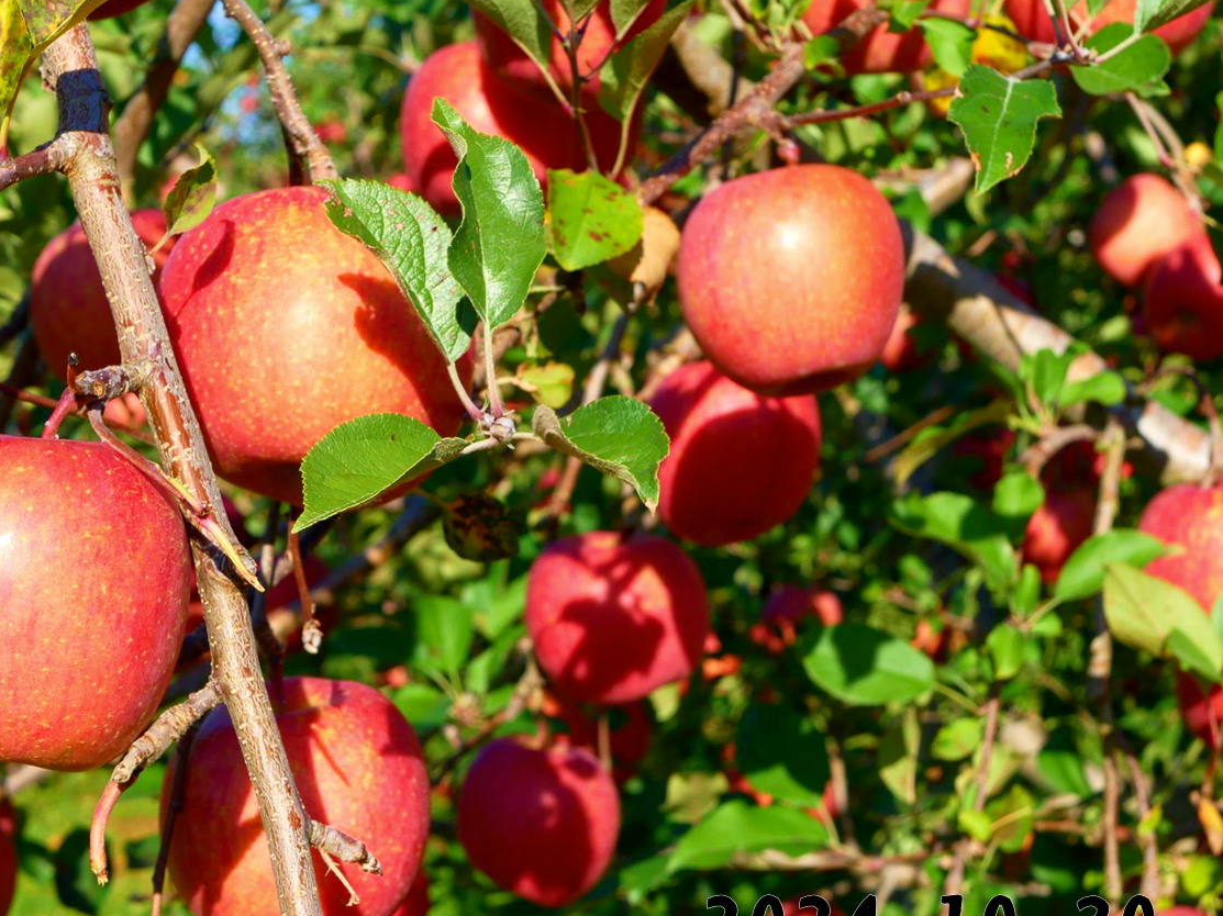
Taking depth into account, point (763, 337) and point (133, 483) are 9.6 inches apart.
In this image, the depth of the green leaf at (493, 220) is roughly 19.1 inches.
In this photo, of point (763, 337) and point (133, 483), the one closer to the camera is point (133, 483).
The range from the camera to point (134, 477) is 17.8 inches.
The vector from the green leaf at (493, 220) to point (15, 611) has a length of 6.2 inches.
The camera depth at point (15, 611) is 17.3 inches.
